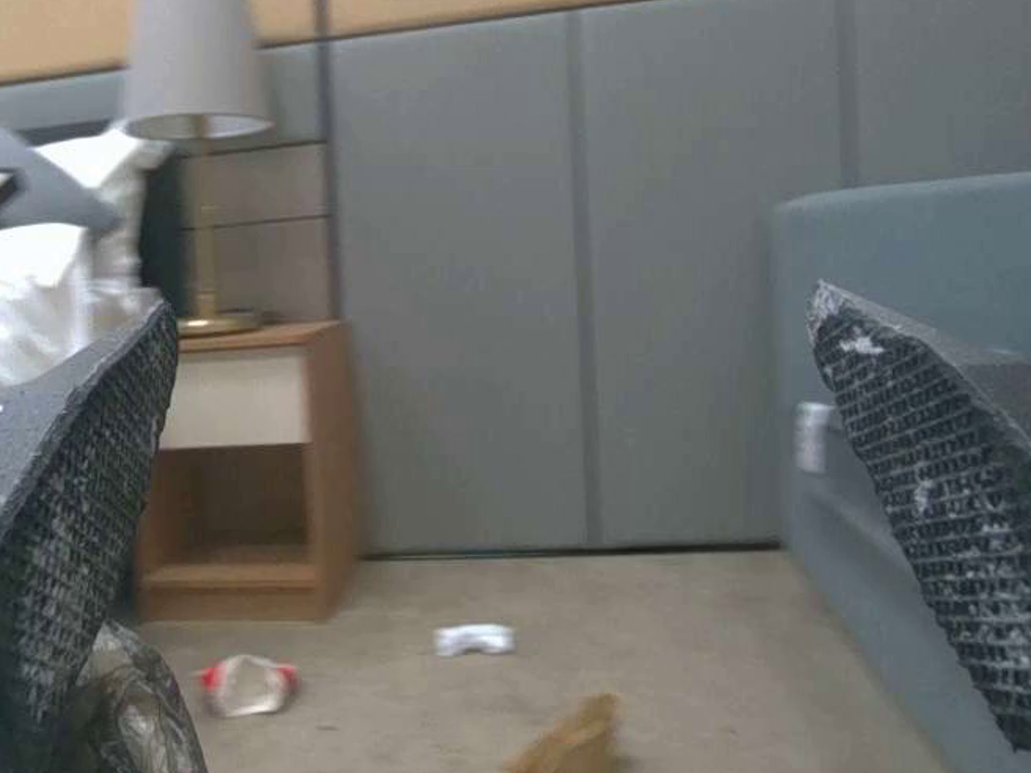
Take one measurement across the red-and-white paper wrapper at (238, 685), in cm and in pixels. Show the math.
Real size ≈ 14.5 cm
Edge pixels: (203, 689), (295, 679)
Size in the image = sqrt((295 - 203)^2 + (689 - 679)^2) = 93 px
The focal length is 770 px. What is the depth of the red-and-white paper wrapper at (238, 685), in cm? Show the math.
Distance = focal length * real size / size in the image = 770 * 14.5 / 93 = 120.1 cm
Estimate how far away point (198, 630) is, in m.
1.435
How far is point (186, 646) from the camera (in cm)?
138.8
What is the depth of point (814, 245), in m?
1.240
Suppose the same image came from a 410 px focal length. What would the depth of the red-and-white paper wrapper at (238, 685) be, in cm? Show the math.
Distance = focal length * real size / size in the image = 410 * 14.5 / 93 = 63.9 cm
